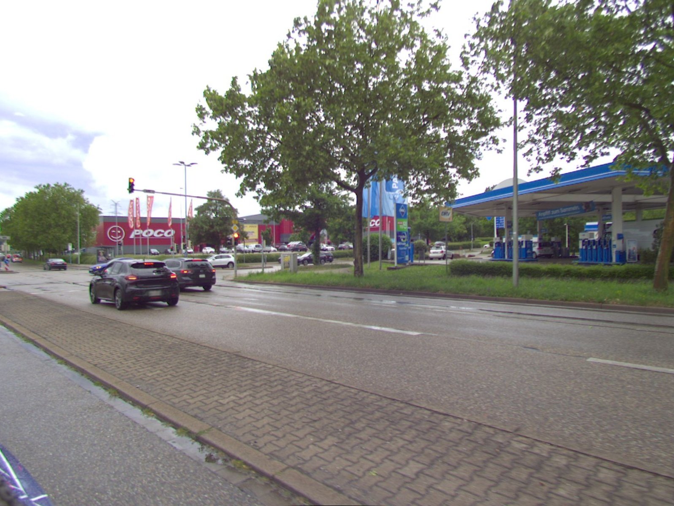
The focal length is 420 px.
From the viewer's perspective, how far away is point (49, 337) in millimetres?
7922

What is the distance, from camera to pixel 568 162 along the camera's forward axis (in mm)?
15488

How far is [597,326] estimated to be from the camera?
8746 mm

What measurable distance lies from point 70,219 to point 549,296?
81.4 meters

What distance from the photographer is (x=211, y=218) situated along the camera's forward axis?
2221 inches

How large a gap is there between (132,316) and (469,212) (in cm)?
3489

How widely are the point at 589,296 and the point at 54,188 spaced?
275 ft

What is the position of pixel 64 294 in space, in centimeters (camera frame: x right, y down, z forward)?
(-1179, 176, 1824)

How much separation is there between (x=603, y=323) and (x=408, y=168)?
806 cm

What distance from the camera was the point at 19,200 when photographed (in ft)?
234

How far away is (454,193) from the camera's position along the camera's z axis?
20033 mm

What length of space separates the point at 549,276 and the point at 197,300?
1472 centimetres

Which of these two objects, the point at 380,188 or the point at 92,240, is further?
the point at 92,240

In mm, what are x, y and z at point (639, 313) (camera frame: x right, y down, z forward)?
(8024, 1567, 11126)

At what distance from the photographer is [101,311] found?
12.3 m

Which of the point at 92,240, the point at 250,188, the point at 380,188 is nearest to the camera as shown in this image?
the point at 250,188

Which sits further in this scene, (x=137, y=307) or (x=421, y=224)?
(x=421, y=224)

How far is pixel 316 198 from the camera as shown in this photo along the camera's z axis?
1340 inches

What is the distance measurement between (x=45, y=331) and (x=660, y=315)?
1459 cm

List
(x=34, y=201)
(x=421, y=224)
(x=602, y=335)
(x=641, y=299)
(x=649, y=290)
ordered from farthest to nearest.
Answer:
1. (x=34, y=201)
2. (x=421, y=224)
3. (x=649, y=290)
4. (x=641, y=299)
5. (x=602, y=335)

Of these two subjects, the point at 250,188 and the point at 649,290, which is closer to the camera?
the point at 649,290

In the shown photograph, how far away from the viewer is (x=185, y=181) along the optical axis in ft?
135

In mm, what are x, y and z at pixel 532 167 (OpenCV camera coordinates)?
(7390, -3142, 15856)
